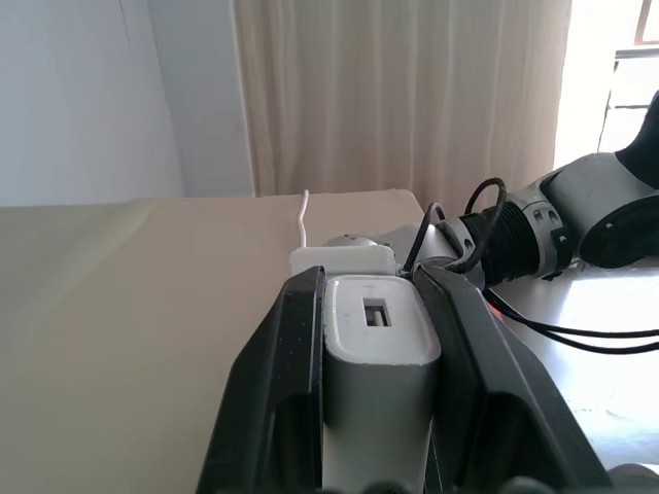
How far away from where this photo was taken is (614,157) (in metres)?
0.263

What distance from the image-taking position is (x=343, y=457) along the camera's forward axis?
0.253 feet

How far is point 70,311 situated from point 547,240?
404mm

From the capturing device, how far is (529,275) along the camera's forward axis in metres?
0.283

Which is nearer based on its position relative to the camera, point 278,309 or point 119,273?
point 278,309

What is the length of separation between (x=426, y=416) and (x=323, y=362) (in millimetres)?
22

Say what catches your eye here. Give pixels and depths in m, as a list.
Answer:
- white charger [380,330]: 0.076 m

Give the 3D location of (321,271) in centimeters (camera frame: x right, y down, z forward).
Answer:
(-0.2, 0.5, 9.7)

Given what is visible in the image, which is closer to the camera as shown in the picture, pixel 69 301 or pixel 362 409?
pixel 362 409

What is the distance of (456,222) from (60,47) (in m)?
1.018

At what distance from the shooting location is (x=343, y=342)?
7.2 centimetres

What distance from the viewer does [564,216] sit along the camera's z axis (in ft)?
0.878

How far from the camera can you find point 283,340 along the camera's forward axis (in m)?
0.067

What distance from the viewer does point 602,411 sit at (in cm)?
106.3

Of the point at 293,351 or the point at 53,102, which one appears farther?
the point at 53,102

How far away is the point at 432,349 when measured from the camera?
0.072 metres

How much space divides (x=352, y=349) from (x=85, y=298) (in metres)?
0.404

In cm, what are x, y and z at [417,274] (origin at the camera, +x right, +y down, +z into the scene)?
(2.0, 0.6, 9.3)
